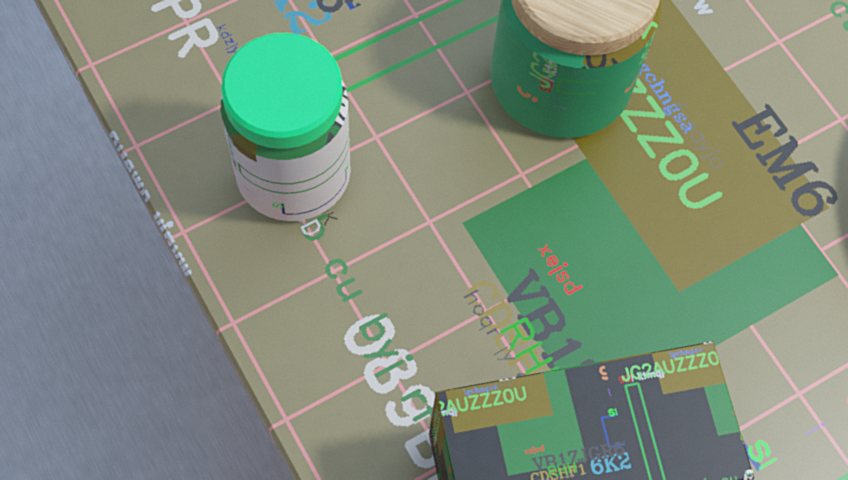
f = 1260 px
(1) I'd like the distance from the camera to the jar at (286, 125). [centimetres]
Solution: about 57.8 centimetres
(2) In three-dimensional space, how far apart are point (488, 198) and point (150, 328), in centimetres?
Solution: about 72.4 centimetres
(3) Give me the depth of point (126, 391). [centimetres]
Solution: about 128.6 centimetres
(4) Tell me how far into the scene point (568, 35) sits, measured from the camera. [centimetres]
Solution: about 60.0 centimetres
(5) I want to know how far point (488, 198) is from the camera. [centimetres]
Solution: about 67.3 centimetres
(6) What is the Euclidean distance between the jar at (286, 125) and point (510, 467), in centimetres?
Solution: about 18.4 centimetres
